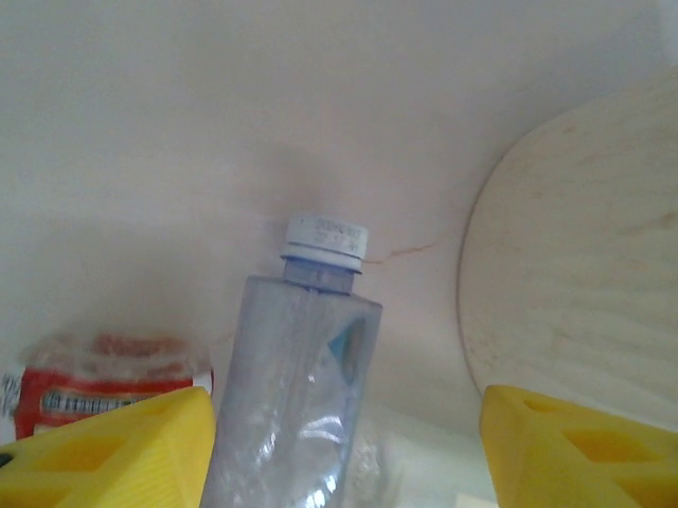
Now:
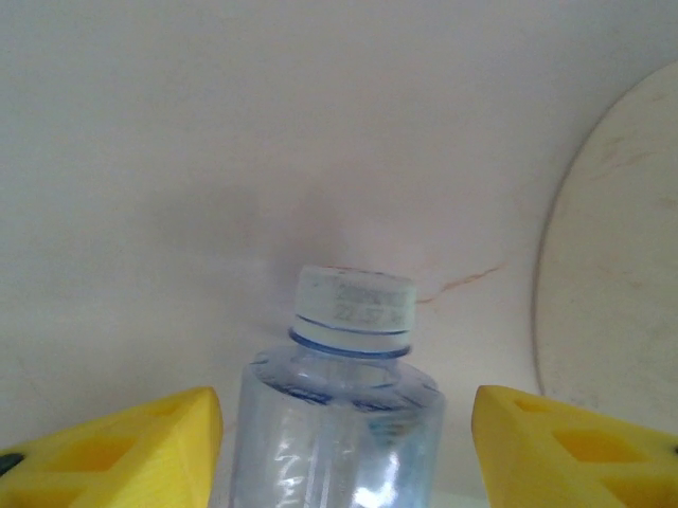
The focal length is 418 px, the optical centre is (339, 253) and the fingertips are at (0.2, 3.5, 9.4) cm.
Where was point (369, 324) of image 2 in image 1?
[335, 245]
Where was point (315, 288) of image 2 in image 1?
[301, 222]
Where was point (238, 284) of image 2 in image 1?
[245, 230]
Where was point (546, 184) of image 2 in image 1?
[470, 188]
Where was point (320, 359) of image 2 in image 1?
[301, 269]
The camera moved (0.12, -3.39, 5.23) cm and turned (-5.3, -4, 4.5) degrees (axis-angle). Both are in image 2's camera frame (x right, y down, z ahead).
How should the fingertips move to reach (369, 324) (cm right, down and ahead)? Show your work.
Same point in image 1: (335, 245)
Lens distortion: small
Without the rotation = (335, 245) rotated by (5.3, 4, -4.5) degrees = (362, 205)
Shift in y = 205 - 324 = -119 px
Pixels from centre = 205 - 253 = -48 px
Depth = (focal length * move down - pixels from centre * move ahead) / shift = (418 * (-3.39) - (-48) * 5.23) / (-119) = (-1417.02 - (-251.04)) / (-119) = -1165.98 / (-119) = 9.8 cm
Right of the camera = (x - centre x) * depth / focal length = (369 - 339) * 9.8 / 418 = 0.7 cm
Down from the camera = (y - centre y) * depth / focal length = (324 - 253) * 9.8 / 418 = 1.7 cm
From the fingertips = (right, down, depth) - fingertips = (0.7, 1.7, 9.8) - (0.2, 3.5, 9.4) = (0.5, -1.8, 0.4) cm
Would the fingertips close on that exact spot? maybe
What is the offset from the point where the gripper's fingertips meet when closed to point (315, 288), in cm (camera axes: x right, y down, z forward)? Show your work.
Same point in image 1: (301, 222)
Lens distortion: small
Without the rotation = (301, 222) rotated by (5.3, 4, -4.5) degrees = (326, 185)
Shift in y = 185 - 288 = -103 px
Pixels from centre = 185 - 253 = -68 px
Depth = (focal length * move down - pixels from centre * move ahead) / shift = (418 * (-3.39) - (-68) * 5.23) / (-103) = (-1417.02 - (-355.64)) / (-103) = -1061.38 / (-103) = 10.3 cm
Right of the camera = (x - centre x) * depth / focal length = (315 - 339) * 10.3 / 418 = -0.6 cm
Down from the camera = (y - centre y) * depth / focal length = (288 - 253) * 10.3 / 418 = 0.9 cm
From the fingertips = (right, down, depth) - fingertips = (-0.6, 0.9, 10.3) - (0.2, 3.5, 9.4) = (-0.8, -2.6, 0.9) cm
Would the fingertips close on that exact spot? no
